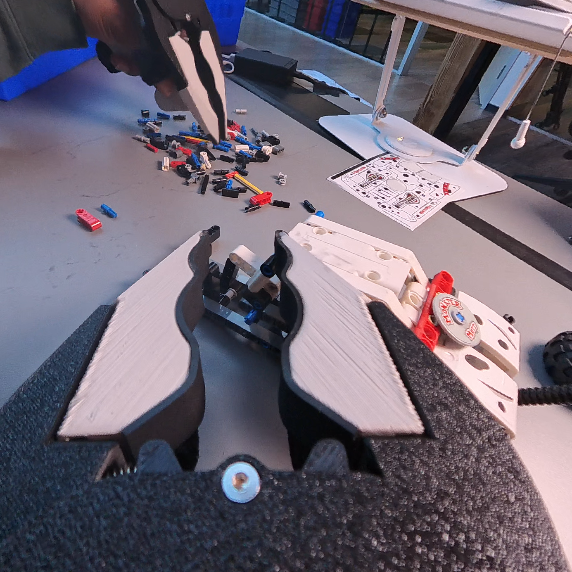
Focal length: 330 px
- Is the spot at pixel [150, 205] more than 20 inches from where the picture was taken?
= No
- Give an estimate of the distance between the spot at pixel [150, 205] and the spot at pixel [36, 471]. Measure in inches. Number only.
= 10.2
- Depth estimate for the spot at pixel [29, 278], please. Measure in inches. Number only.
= 7.9
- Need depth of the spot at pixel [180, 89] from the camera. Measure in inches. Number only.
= 11.6
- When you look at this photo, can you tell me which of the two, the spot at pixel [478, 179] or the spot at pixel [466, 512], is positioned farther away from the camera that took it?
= spot at pixel [478, 179]
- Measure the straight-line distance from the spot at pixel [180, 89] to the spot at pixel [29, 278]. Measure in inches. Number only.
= 8.6
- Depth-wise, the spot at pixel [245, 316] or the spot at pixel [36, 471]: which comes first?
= spot at pixel [36, 471]
